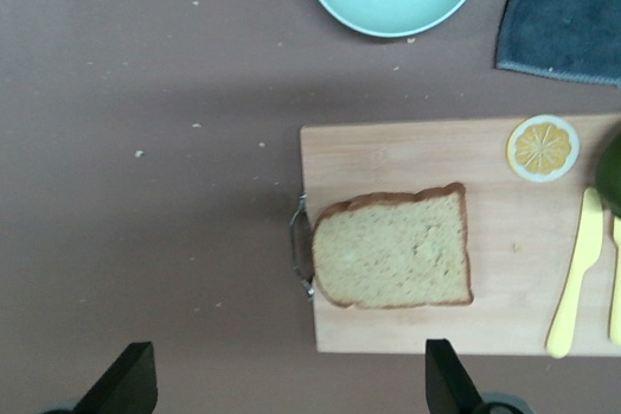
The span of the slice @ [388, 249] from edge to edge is 137 millimetres.
